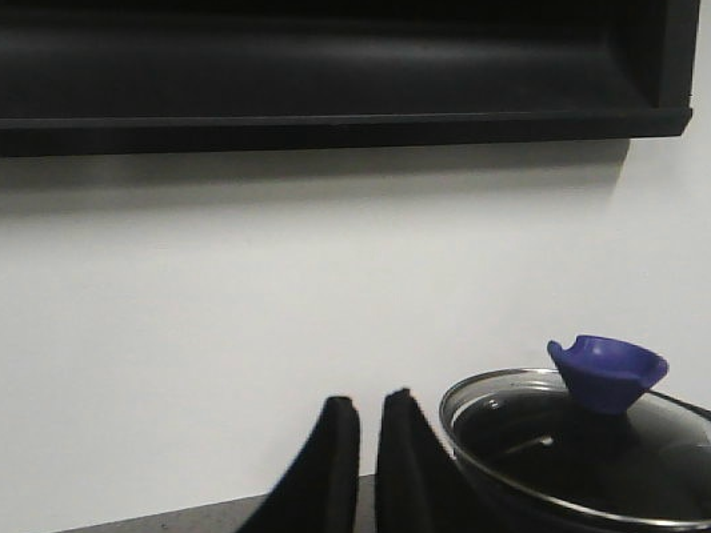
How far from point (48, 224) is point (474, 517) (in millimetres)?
480

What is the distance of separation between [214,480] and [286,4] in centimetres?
38.9

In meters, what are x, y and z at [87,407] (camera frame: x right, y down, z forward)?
(-0.208, 0.109, 0.523)

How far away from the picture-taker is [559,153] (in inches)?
23.74

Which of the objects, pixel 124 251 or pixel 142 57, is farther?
pixel 124 251

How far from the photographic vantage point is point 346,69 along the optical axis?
0.487 metres

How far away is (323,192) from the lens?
545 millimetres

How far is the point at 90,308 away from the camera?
1.671 ft

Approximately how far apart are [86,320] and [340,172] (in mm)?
230

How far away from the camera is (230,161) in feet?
1.702

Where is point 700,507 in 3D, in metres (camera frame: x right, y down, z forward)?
(0.154, 0.107, 0.293)

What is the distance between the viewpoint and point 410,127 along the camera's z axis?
0.487 metres

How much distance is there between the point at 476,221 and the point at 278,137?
0.707 feet

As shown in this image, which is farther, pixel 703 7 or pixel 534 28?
pixel 703 7

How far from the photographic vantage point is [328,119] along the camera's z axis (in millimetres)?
466

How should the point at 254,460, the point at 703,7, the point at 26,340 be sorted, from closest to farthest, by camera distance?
the point at 26,340 → the point at 254,460 → the point at 703,7

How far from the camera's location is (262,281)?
54.5 centimetres

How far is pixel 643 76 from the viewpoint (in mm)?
555

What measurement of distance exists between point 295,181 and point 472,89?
0.160 meters

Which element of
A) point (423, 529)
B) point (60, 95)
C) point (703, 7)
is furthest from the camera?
point (703, 7)

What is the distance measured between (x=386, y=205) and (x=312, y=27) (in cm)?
15.9

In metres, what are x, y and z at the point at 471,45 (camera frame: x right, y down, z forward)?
(0.093, -0.177, 0.522)

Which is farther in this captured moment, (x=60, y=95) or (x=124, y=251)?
(x=124, y=251)
